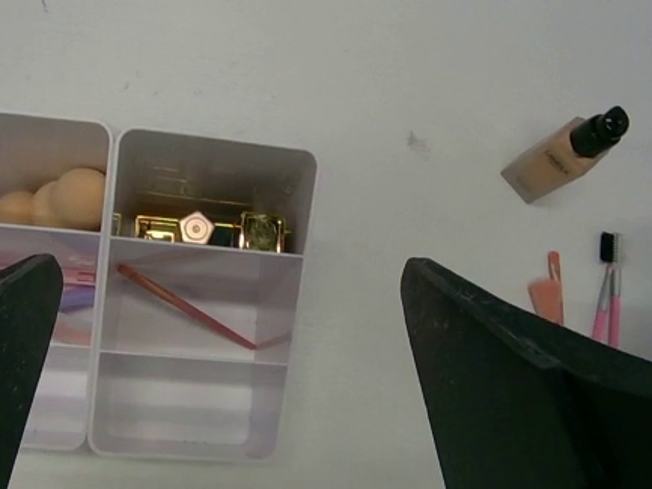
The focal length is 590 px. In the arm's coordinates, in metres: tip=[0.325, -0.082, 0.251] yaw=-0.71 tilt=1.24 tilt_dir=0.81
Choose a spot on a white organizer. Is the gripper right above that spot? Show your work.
White organizer: at (213, 146)
Where the gripper would land: (184, 355)
Gap right in the picture ≈ 0.003 m
Gap up in the picture ≈ 0.083 m
Picture right, in the arm's axes = (cos(yaw), sin(yaw)) = (cos(-0.71), sin(-0.71)) = (0.758, -0.652)
Picture up, in the arm's axes = (-sin(yaw), cos(yaw)) = (0.652, 0.758)
Move = gap right × picture right + gap up × picture up = 0.003 × (0.758, -0.652) + 0.083 × (0.652, 0.758) = (0.056, 0.061) m
Target = tip + move = (0.325, -0.082) + (0.056, 0.061) = (0.381, -0.021) m
Distance to move = √(0.056² + 0.061²) = 0.083 m
Lined up (within 0.02 m)? 0.083 ≥ 0.02, so no
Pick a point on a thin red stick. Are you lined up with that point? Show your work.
Thin red stick: at (184, 304)
Where the gripper would land: (184, 355)
Gap right in the picture ≈ -0.002 m
Gap up in the picture ≈ 0.027 m
Picture right, in the arm's axes = (cos(yaw), sin(yaw)) = (cos(-0.71), sin(-0.71)) = (0.758, -0.652)
Picture up, in the arm's axes = (-sin(yaw), cos(yaw)) = (0.652, 0.758)
Move = gap right × picture right + gap up × picture up = -0.002 × (0.758, -0.652) + 0.027 × (0.652, 0.758) = (0.016, 0.022) m
Target = tip + move = (0.325, -0.082) + (0.016, 0.022) = (0.341, -0.060) m
Distance to move = √(0.016² + 0.022²) = 0.027 m
Lined up (within 0.02 m)? 0.027 ≥ 0.02, so no
